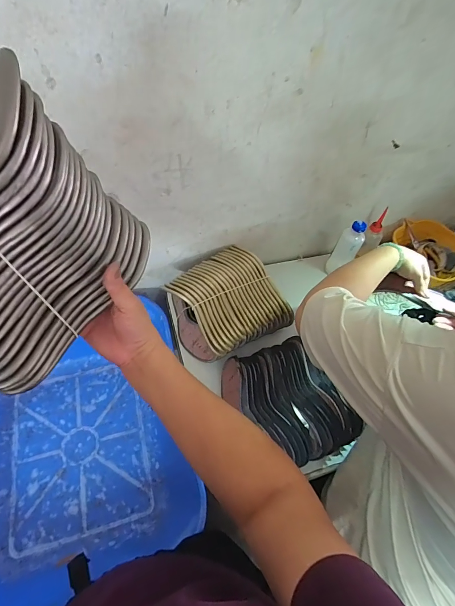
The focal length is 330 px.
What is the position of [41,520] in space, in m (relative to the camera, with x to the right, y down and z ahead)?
(-0.396, 0.462, 0.706)

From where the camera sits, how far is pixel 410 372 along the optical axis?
36.8cm

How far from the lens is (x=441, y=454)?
1.189 feet

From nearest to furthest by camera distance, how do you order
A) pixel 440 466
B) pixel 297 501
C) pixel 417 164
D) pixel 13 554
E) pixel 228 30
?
1. pixel 297 501
2. pixel 440 466
3. pixel 228 30
4. pixel 13 554
5. pixel 417 164

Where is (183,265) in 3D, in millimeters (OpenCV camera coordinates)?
(-110, -96, 837)

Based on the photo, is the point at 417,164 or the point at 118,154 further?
the point at 417,164

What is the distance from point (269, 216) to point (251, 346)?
1.024ft

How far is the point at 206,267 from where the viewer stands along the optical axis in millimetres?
765

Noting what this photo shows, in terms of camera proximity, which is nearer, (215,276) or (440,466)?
(440,466)

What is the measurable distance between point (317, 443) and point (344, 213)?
581 millimetres

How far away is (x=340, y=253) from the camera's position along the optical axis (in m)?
0.87

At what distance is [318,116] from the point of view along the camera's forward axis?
0.63 metres

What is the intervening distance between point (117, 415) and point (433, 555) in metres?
0.68

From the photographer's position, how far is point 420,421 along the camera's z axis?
0.37 m

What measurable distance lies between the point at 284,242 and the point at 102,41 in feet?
1.90

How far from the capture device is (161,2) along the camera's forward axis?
1.419ft

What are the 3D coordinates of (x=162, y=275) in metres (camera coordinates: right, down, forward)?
(-0.165, -0.069, 0.848)

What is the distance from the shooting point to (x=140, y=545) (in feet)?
2.27

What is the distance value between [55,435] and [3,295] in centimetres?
65.5

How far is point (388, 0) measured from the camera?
0.50 m

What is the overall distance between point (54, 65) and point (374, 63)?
1.704 feet

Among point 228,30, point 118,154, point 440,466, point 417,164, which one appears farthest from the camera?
point 417,164

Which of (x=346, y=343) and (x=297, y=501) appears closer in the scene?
(x=297, y=501)
